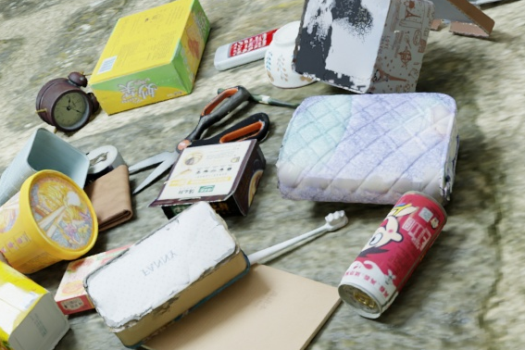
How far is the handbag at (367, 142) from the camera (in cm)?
95.9
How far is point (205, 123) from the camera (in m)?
1.18
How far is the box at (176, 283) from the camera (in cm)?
93.2
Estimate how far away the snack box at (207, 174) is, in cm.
107.7
